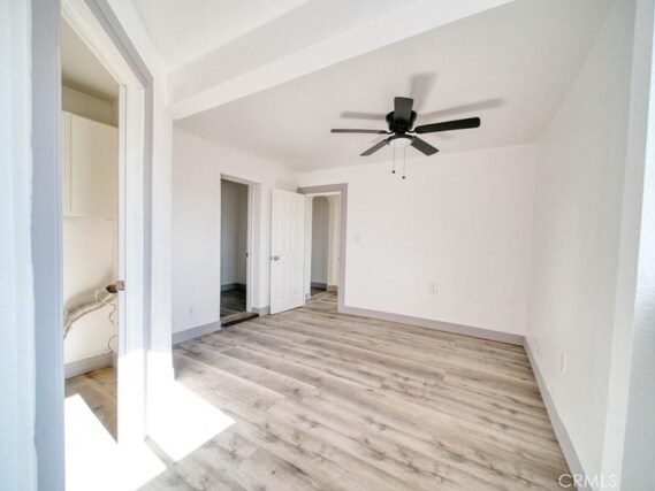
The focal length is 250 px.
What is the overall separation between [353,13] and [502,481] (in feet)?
7.98

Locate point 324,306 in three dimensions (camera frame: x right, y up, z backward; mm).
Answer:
(-51, -1114, -4625)

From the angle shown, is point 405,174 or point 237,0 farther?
point 405,174

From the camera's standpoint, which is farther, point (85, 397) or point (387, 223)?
point (387, 223)

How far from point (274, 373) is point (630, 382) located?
2.22 metres

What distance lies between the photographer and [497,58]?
62.0 inches

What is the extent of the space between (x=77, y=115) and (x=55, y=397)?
2.40m

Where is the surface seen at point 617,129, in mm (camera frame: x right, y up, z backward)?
(1236, 493, -1063)

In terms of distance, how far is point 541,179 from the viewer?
2.59 meters

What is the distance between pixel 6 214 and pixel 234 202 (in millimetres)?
5312

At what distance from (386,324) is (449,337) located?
84 cm

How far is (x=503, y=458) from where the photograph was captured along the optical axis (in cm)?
145

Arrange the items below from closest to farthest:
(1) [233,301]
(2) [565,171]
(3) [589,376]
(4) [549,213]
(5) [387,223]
(3) [589,376], (2) [565,171], (4) [549,213], (5) [387,223], (1) [233,301]

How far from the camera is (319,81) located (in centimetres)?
187

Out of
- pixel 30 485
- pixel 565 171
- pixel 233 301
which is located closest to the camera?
pixel 30 485

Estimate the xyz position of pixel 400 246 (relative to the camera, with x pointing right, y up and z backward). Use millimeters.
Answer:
(1096, -20, -3790)

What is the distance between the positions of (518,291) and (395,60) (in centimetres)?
295

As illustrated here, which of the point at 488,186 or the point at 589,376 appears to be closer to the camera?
the point at 589,376

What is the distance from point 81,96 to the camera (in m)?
2.25

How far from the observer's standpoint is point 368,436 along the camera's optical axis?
1588 mm

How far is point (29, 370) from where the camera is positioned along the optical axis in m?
0.67

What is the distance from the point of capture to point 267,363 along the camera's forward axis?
2478 millimetres

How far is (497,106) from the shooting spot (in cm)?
215
